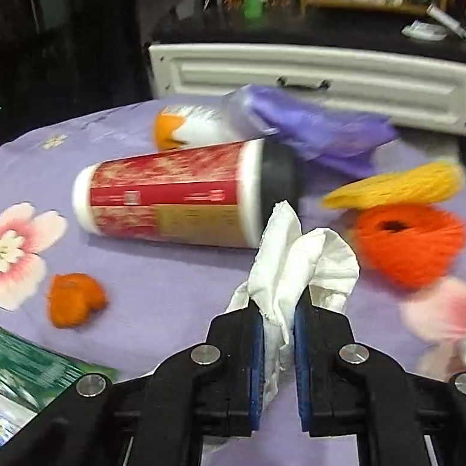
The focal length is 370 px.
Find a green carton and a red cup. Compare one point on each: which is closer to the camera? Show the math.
Green carton: at (23, 371), depth ≈ 14.7 cm
Red cup: at (183, 198), depth ≈ 25.0 cm
Depths: 14.7 < 25.0
Closer to the camera: green carton
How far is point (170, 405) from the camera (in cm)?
6.2
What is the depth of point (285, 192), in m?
0.242
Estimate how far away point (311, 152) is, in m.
0.310
